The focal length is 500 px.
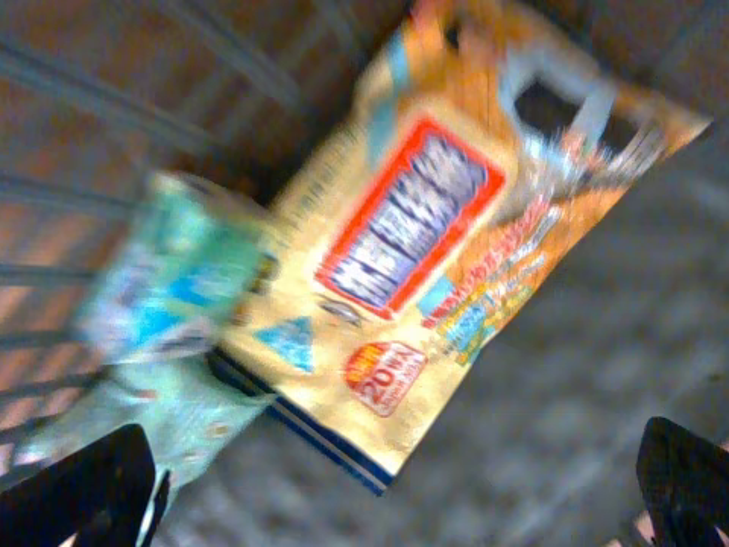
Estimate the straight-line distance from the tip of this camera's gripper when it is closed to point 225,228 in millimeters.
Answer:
131

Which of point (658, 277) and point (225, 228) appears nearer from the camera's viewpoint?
point (225, 228)

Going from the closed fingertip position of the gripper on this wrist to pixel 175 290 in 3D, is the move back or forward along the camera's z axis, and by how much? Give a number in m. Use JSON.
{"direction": "forward", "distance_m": 0.108}

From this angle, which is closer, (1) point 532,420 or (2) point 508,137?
(2) point 508,137

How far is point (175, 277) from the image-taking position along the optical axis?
7.86 inches

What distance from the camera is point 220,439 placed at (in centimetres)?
25.3

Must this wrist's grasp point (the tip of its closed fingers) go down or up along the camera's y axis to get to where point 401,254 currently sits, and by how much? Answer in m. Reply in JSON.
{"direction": "up", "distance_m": 0.043}

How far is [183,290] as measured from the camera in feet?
0.672

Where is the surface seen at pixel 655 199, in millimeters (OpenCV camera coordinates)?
(142, -36, 229)

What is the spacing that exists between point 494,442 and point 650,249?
0.412 ft

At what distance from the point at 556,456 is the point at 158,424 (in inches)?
7.89

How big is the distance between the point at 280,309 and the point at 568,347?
0.145 m

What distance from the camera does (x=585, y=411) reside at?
0.796ft

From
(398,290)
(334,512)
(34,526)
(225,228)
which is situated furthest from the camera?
(334,512)

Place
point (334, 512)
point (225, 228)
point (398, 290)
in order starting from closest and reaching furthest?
point (225, 228)
point (398, 290)
point (334, 512)

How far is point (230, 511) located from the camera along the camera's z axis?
281 millimetres

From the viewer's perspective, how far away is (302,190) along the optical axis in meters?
0.230

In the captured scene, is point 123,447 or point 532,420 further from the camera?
point 532,420

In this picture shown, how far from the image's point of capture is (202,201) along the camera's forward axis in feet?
0.640

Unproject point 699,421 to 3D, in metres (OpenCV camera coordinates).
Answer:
(0.165, 0.073, 0.229)

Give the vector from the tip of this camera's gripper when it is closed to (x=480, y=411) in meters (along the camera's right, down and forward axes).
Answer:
(0.055, 0.038, 0.159)

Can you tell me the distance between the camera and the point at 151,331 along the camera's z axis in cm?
20.6

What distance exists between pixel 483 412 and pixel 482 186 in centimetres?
11.8

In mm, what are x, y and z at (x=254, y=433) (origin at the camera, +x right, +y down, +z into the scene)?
(-59, 87, 271)

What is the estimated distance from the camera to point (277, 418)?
266mm

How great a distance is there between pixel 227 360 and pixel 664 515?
0.212 m

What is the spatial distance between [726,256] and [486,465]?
6.22 inches
